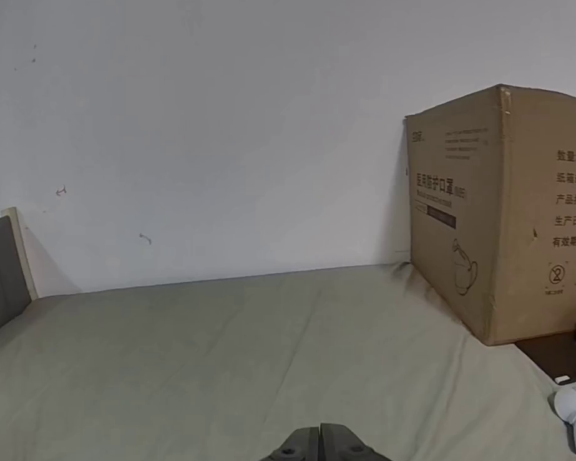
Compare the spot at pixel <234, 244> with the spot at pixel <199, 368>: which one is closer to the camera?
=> spot at pixel <199, 368>
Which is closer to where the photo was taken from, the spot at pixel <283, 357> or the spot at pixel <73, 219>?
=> spot at pixel <283, 357>
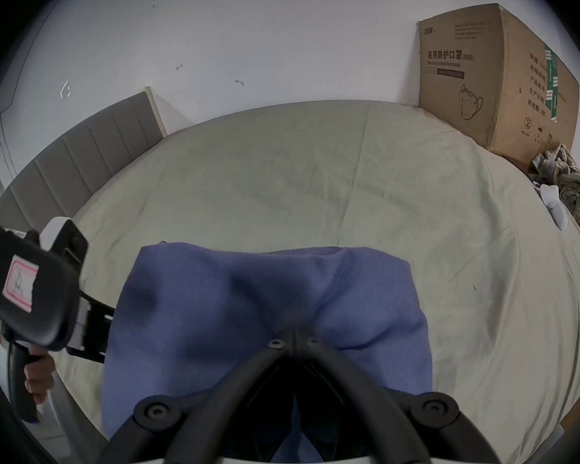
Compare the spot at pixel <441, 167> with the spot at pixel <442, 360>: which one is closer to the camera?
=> spot at pixel <442, 360>
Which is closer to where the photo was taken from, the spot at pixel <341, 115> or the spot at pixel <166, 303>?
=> spot at pixel <166, 303>
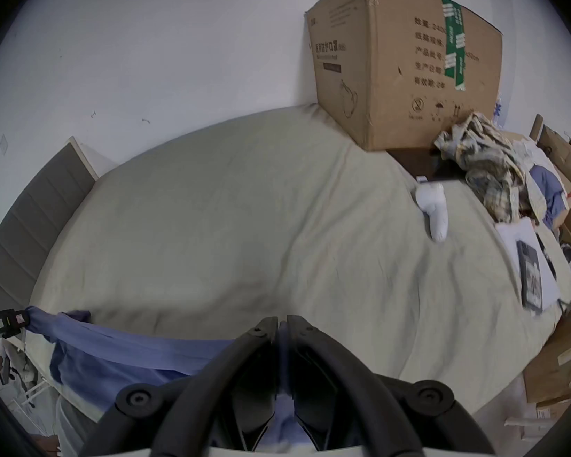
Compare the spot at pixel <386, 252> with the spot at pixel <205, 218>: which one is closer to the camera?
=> spot at pixel <386, 252>
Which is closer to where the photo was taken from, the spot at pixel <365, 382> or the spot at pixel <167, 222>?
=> spot at pixel <365, 382>
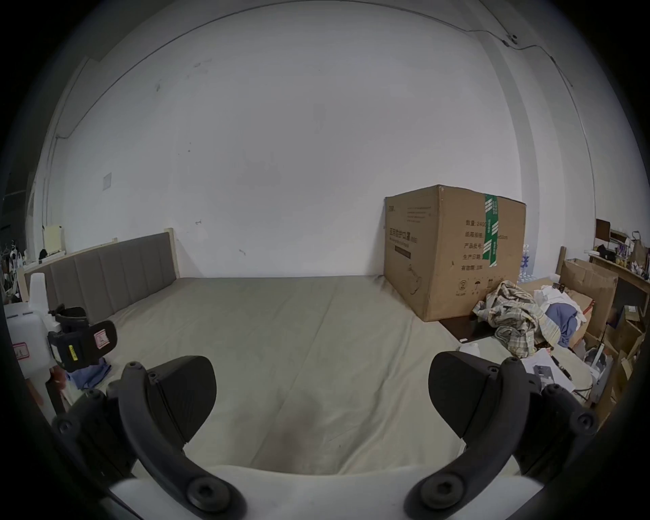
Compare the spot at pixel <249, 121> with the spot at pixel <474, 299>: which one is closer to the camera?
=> spot at pixel <474, 299>
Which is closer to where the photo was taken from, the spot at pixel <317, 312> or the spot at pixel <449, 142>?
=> spot at pixel <317, 312>
